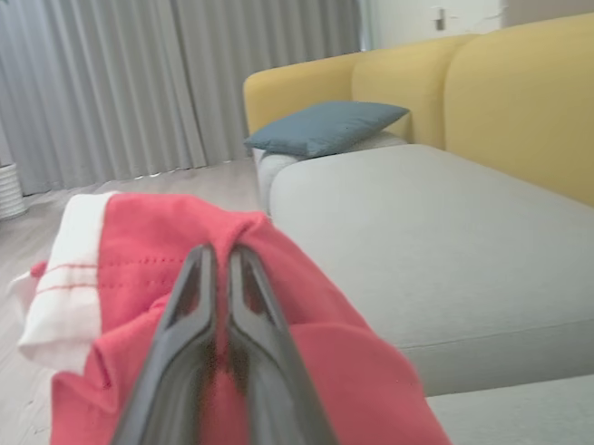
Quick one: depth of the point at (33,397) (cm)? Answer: 103.4
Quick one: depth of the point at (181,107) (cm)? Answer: 347.6
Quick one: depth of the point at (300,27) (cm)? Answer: 344.4
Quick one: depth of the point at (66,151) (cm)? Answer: 345.5
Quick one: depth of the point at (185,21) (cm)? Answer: 330.8
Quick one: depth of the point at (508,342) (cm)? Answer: 58.0
